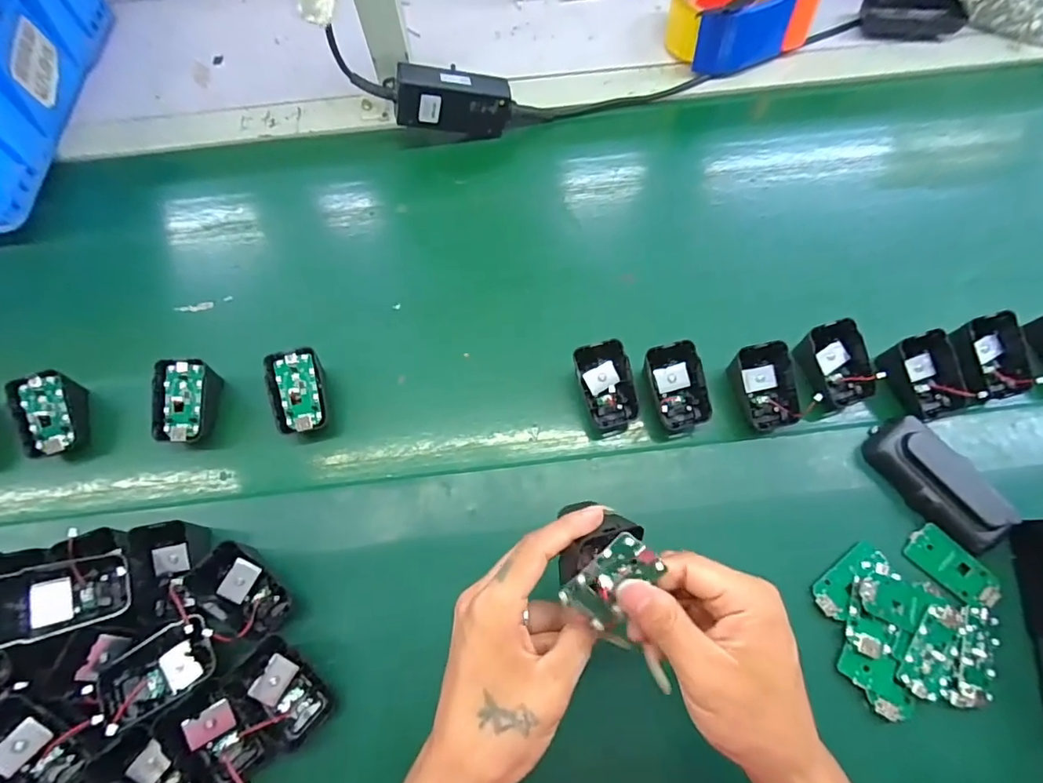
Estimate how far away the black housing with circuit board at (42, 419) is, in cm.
41.7
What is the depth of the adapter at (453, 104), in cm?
51.4
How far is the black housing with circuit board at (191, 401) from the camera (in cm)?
42.1
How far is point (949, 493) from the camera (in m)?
0.37
